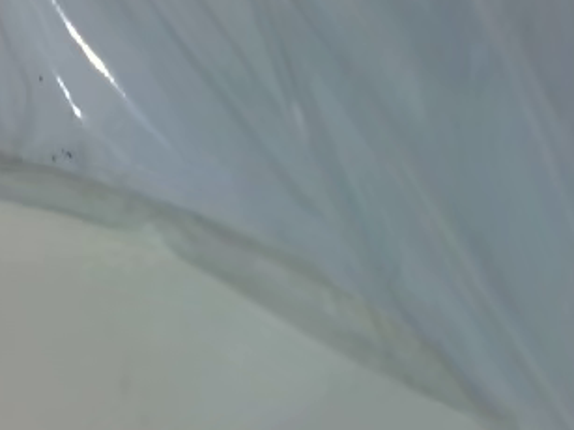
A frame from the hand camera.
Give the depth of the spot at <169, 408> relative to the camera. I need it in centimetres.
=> Estimated at 24.4 centimetres.
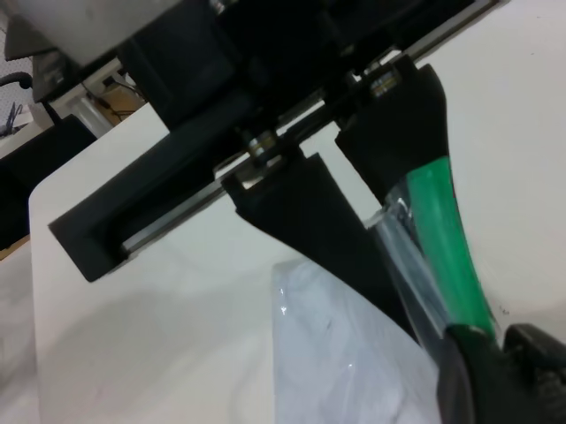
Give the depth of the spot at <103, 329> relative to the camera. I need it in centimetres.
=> Estimated at 49.6 centimetres.
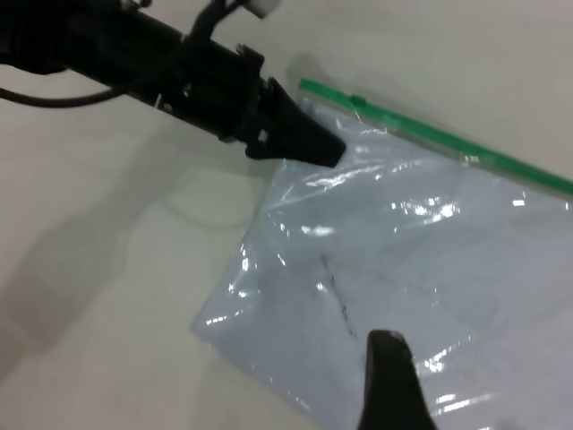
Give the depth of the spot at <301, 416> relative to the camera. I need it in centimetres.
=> Estimated at 40.1 centimetres.
